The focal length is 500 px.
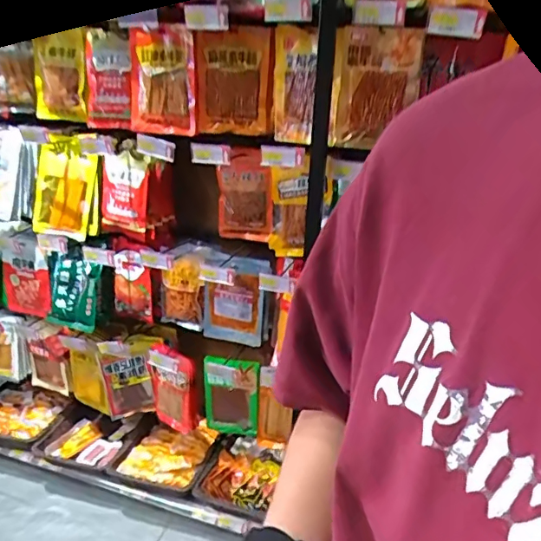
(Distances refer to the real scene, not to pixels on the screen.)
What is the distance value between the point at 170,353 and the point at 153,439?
1.484 ft

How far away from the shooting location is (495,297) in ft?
0.731

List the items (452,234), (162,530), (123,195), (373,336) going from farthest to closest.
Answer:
1. (162,530)
2. (123,195)
3. (373,336)
4. (452,234)

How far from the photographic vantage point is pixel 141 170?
136.8cm

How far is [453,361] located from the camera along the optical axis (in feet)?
0.790

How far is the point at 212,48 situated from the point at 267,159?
1.055 feet

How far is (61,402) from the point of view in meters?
1.859

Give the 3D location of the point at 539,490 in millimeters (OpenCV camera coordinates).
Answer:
(108, 88, 199)

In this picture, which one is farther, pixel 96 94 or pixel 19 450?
pixel 19 450

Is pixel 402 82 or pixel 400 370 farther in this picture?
pixel 402 82

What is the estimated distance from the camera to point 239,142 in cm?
120.4

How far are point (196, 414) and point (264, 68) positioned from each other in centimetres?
105.6

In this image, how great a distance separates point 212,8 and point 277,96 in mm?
243

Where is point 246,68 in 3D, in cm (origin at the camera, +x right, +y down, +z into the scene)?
(-5.8, -48.9, 120.2)

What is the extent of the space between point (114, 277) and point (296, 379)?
4.115 feet

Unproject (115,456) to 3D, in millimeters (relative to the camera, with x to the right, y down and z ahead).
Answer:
(-503, 605, 1632)

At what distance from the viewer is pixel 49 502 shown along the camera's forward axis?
167.3 centimetres

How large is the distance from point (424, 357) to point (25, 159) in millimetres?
1343

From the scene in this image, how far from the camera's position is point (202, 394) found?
5.180 feet

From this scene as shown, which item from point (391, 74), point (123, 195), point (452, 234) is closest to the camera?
point (452, 234)

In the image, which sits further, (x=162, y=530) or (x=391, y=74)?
(x=162, y=530)

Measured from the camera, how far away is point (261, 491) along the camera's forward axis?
1539 mm

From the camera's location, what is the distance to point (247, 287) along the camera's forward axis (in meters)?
1.380
